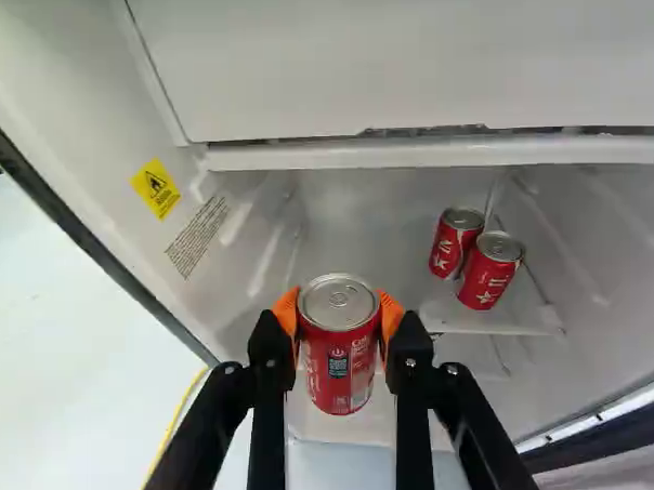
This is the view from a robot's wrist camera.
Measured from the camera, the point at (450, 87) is 14.9 cm away.
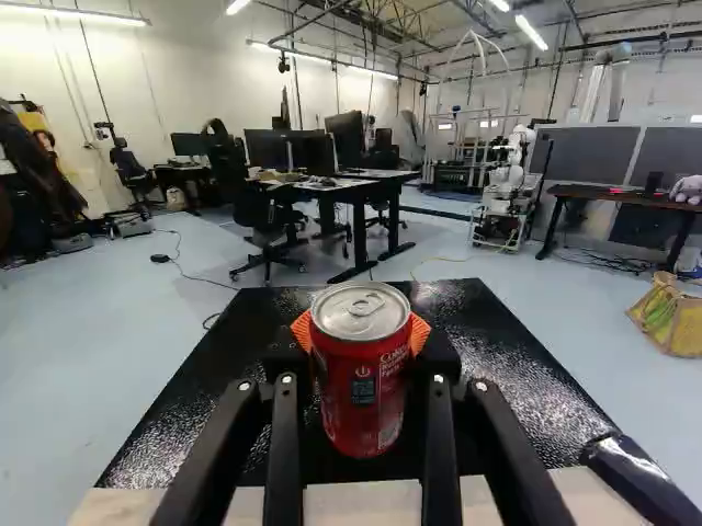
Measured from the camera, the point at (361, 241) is 232.4 cm away.
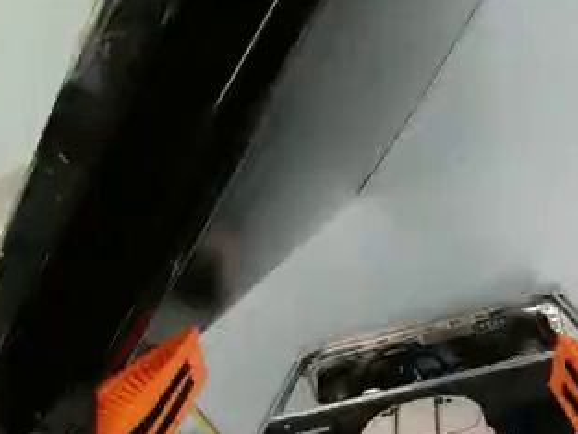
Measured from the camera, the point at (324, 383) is 86.3 cm away.
